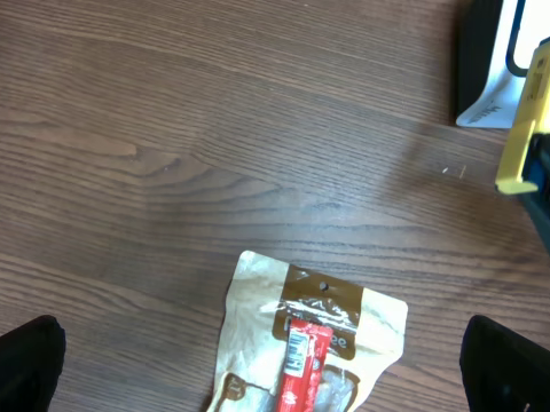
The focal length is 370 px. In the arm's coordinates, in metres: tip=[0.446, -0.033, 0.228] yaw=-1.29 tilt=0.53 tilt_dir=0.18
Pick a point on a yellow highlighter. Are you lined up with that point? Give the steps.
Yellow highlighter: at (544, 93)
Where the gripper would land: (241, 264)
Error right in the picture ≈ 0.176 m
Error up in the picture ≈ 0.112 m
Picture right, in the arm's axes = (cos(yaw), sin(yaw)) = (cos(-1.29), sin(-1.29)) = (0.277, -0.961)
Picture up, in the arm's axes = (-sin(yaw), cos(yaw)) = (0.961, 0.277)
Move = error right × picture right + error up × picture up = 0.176 × (0.277, -0.961) + 0.112 × (0.961, 0.277) = (0.156, -0.138) m
Goal = tip + move = (0.446, -0.033) + (0.156, -0.138) = (0.602, -0.171) m
Length of the move = √(0.156² + (-0.138)²) = 0.208 m
Lined up (within 0.02 m)? 0.208 ≥ 0.02, so no
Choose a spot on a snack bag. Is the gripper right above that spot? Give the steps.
Snack bag: at (280, 292)
Where the gripper would land: (241, 264)
Error right in the picture ≈ 0.033 m
Error up in the picture ≈ -0.023 m
Picture right, in the arm's axes = (cos(yaw), sin(yaw)) = (cos(-1.29), sin(-1.29)) = (0.277, -0.961)
Picture up, in the arm's axes = (-sin(yaw), cos(yaw)) = (0.961, 0.277)
Move = error right × picture right + error up × picture up = 0.033 × (0.277, -0.961) + (-0.023) × (0.961, 0.277) = (-0.013, -0.038) m
Goal = tip + move = (0.446, -0.033) + (-0.013, -0.038) = (0.433, -0.071) m
Length of the move = √((-0.013)² + (-0.038)²) = 0.040 m
Lined up (within 0.02 m)? 0.040 ≥ 0.02, so no
